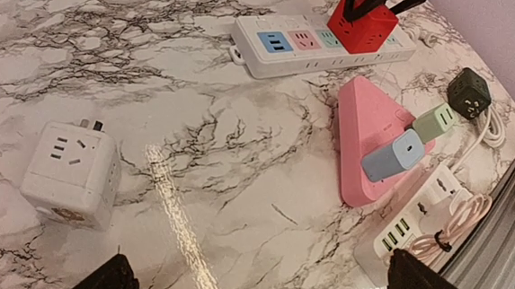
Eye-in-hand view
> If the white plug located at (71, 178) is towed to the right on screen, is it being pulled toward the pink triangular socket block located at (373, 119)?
yes
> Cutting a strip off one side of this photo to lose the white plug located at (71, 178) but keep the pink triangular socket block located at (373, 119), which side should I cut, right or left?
left
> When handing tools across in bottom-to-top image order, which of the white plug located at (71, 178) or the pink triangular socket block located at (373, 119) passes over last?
the pink triangular socket block
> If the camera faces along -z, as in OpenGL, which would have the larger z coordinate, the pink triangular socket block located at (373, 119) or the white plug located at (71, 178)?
the white plug
